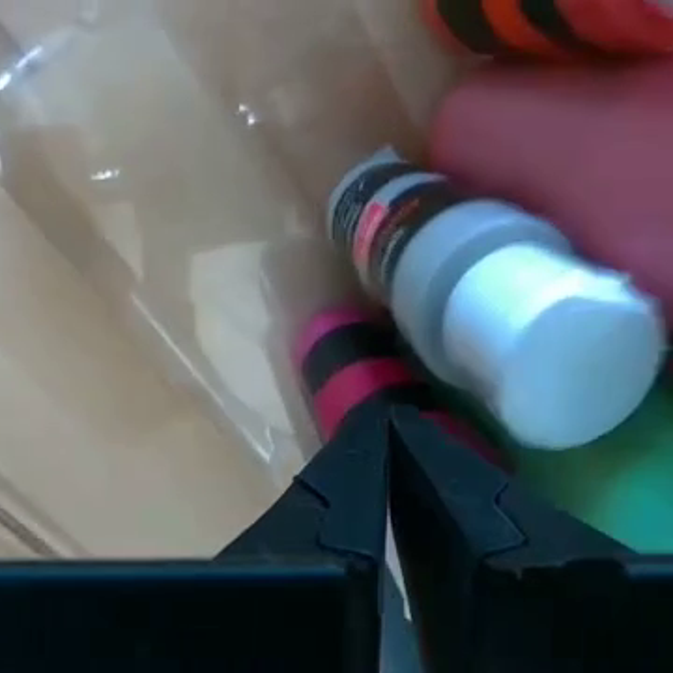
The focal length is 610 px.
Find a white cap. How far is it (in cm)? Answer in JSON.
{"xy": [554, 329], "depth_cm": 8.8}
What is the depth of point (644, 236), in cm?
9.3
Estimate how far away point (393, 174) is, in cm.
14.6
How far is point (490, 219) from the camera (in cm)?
10.8
